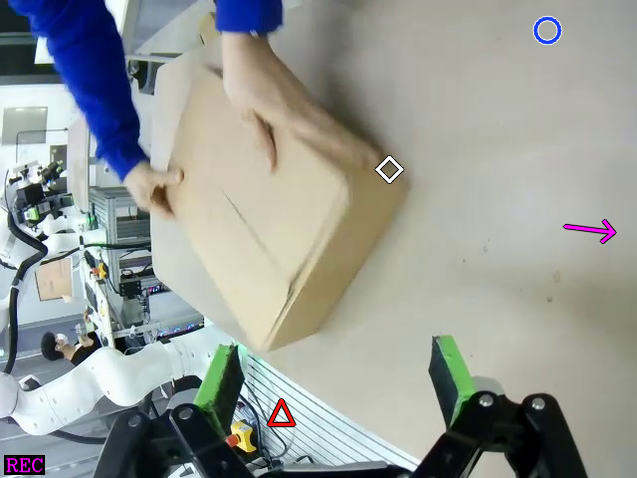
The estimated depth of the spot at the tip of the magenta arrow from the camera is 23.2 centimetres.
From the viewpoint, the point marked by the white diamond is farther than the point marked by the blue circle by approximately 15.1 centimetres.
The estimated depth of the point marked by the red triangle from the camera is 85.5 centimetres.
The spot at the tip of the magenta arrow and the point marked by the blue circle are 19.1 centimetres apart.
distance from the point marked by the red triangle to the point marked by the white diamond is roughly 71.0 centimetres
